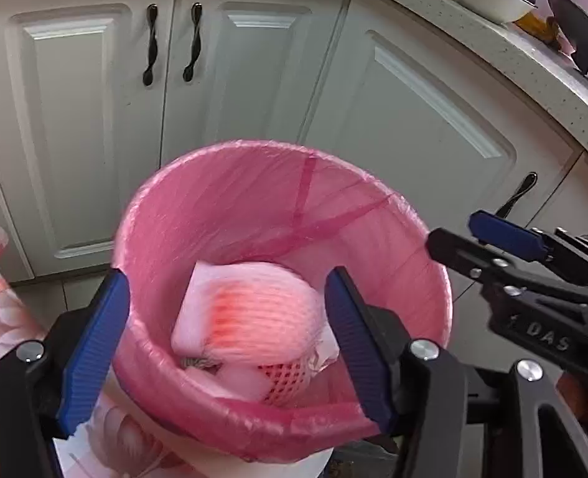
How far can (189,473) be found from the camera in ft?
0.678

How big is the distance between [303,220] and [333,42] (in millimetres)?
415

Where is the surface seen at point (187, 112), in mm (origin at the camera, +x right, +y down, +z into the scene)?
(-176, -210, 599)

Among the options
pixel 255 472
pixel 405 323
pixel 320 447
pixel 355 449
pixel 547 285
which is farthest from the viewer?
pixel 355 449

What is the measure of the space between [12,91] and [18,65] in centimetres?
4.4

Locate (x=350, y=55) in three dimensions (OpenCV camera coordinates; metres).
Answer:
(0.107, -0.310, 0.603)

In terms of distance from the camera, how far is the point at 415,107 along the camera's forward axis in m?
0.529

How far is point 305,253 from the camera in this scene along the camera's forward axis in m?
0.400

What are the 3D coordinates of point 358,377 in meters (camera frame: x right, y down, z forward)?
(0.018, 0.037, 0.098)

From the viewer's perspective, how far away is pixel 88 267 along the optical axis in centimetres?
79.3

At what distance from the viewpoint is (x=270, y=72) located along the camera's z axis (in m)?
0.614

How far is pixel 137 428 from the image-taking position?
21.5cm

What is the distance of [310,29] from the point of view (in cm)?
57.9

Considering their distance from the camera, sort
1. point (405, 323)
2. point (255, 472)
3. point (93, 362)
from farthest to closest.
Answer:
point (255, 472), point (405, 323), point (93, 362)

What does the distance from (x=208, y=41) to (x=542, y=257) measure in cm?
51.3

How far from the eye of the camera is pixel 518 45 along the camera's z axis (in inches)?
13.84

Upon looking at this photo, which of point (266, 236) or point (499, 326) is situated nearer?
point (499, 326)

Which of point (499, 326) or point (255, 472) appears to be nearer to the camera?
point (499, 326)

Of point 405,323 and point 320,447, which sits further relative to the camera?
point 405,323

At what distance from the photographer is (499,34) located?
13.97 inches

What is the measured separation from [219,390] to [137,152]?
1.543 ft

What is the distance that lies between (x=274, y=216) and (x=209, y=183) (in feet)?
0.270

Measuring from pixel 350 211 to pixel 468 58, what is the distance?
0.281 meters
